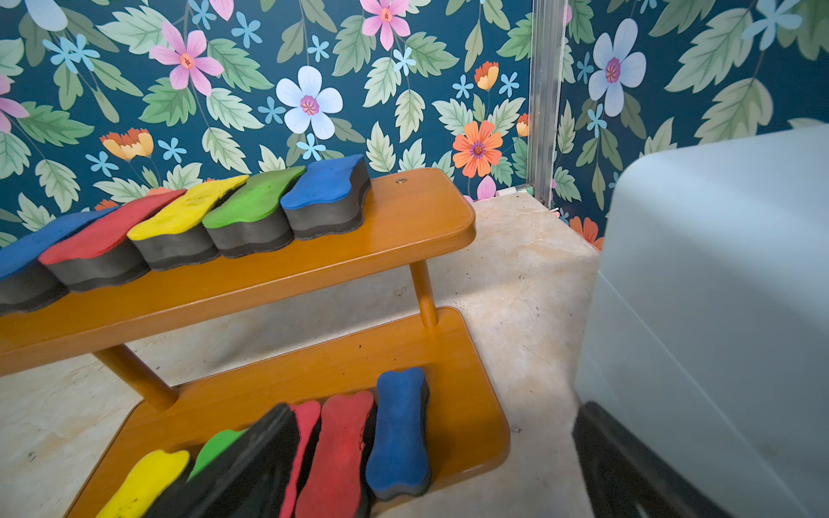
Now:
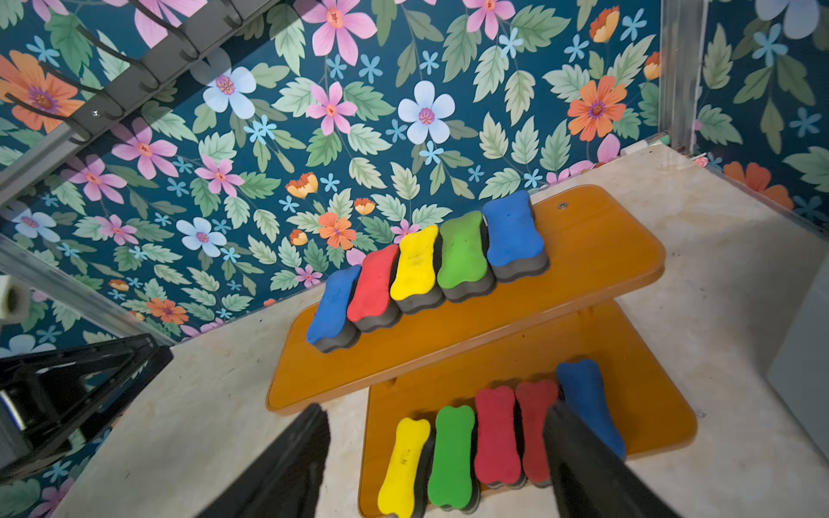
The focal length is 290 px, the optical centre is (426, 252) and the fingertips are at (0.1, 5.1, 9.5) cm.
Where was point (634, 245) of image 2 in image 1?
[449, 212]
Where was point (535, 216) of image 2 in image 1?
[371, 183]
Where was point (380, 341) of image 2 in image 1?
[91, 300]
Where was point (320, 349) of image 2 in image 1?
out of view
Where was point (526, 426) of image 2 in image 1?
[319, 450]
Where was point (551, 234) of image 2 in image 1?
[378, 201]
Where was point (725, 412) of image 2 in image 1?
[538, 426]
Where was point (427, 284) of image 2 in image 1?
[186, 223]
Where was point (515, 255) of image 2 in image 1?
[313, 199]
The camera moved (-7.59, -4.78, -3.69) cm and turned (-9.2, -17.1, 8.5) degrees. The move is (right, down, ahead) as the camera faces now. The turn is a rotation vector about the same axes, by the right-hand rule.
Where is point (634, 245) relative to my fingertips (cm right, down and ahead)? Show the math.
Match in image 1: (449, 212)
Lens distortion: small
Without the rotation = (449, 212) rotated by (9.2, 17.1, -8.5) degrees = (533, 148)
Disparity in x = 533 - 634 = -101 px
Pixels from centre = 533 - 426 = 107 px
Depth = (focal length × move right - pixels from centre × move ahead) / disparity = (290 × (-7.59) - 107 × (-3.69)) / (-101) = (-2201.1 - (-394.83)) / (-101) = -1806.27 / (-101) = 17.9 cm
Right of the camera = (x - centre x) × depth / focal length = (634 - 426) × 17.9 / 290 = 12.8 cm
Down from the camera = (y - centre y) × depth / focal length = (245 - 252) × 17.9 / 290 = -0.4 cm
Offset = (right, down, depth) - fingertips = (12.8, -0.4, 17.9) - (0.1, 5.1, 9.5) = (12.7, -5.5, 8.4) cm
Would the fingertips close on that exact spot? no
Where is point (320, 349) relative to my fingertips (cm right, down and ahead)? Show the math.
Match in image 1: out of view, so can't triangulate
Depth ≈ 22.7 cm
Right of the camera ≈ -8.4 cm
Down from the camera ≈ 7.1 cm
Offset = (right, down, depth) - fingertips = (-8.4, 7.1, 22.7) - (0.1, 5.1, 9.5) = (-8.5, 2.0, 13.2) cm
Would the fingertips close on that exact spot? no
